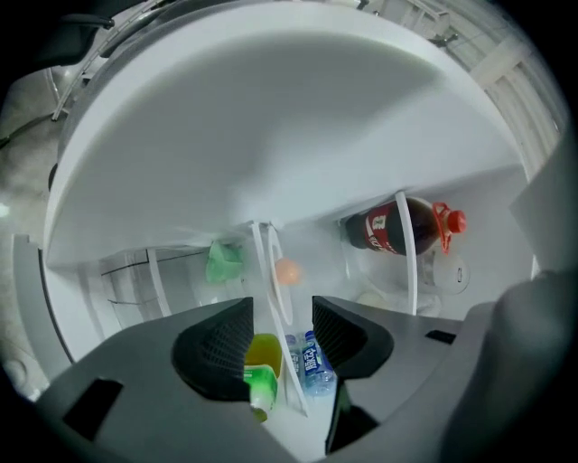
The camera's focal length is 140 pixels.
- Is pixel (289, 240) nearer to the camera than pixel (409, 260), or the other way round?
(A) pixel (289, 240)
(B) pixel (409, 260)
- B
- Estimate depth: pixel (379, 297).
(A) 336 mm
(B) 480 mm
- A
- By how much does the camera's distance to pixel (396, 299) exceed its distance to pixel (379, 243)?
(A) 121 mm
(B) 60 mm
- B
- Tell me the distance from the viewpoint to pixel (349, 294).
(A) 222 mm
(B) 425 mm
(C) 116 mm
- B
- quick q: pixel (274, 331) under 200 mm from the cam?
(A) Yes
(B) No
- B
